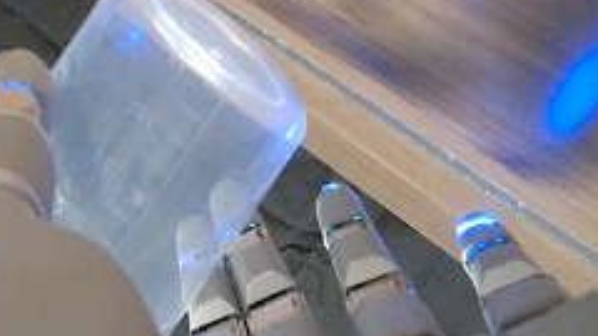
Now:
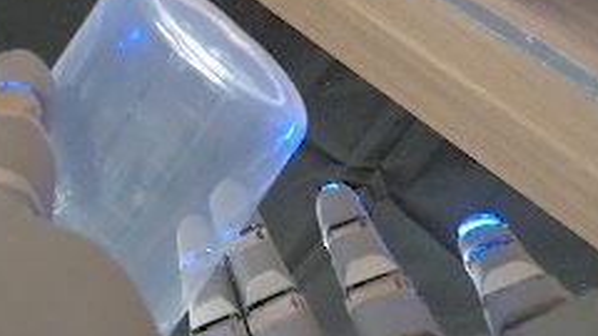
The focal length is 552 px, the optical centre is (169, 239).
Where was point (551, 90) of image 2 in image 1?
[476, 197]
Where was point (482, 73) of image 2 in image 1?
[413, 170]
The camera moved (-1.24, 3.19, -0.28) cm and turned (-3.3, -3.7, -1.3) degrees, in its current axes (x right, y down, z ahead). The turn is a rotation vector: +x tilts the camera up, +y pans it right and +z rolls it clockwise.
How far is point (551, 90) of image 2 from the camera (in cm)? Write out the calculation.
Match in image 1: (476, 197)
Lens distortion: small, but non-square pixels can throw off triangulation
Depth by eye ≈ 24.6 cm
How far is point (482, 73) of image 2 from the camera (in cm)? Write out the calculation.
Match in image 1: (413, 170)
Lens distortion: small, but non-square pixels can throw off triangulation
Depth by eye ≈ 28.7 cm
